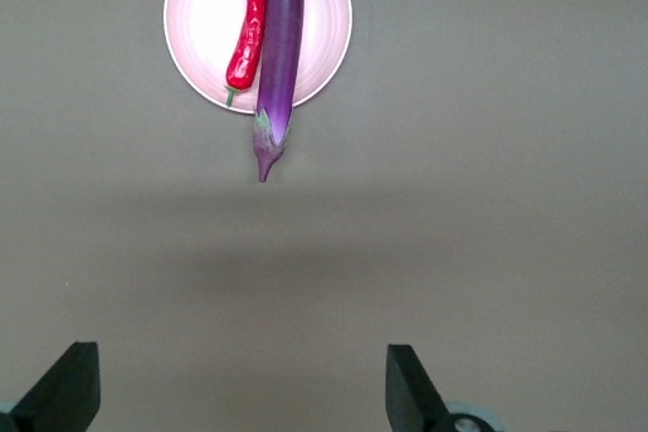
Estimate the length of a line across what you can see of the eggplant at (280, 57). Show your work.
Physical size ≈ 3.7 cm
Opposite edges: (262, 56), (298, 59)
Size in the image = √((298 − 262)² + (59 − 56)²) = 36 px
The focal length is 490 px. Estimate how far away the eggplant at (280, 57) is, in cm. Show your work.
Depth = focal length × physical size / size in the image = 490 × 3.7 / 36 = 50.4 cm
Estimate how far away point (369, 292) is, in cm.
56.2
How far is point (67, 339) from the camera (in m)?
0.572
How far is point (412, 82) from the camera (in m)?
0.539
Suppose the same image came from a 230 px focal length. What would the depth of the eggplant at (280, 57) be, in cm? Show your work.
Depth = focal length × physical size / size in the image = 230 × 3.7 / 36 = 23.6 cm
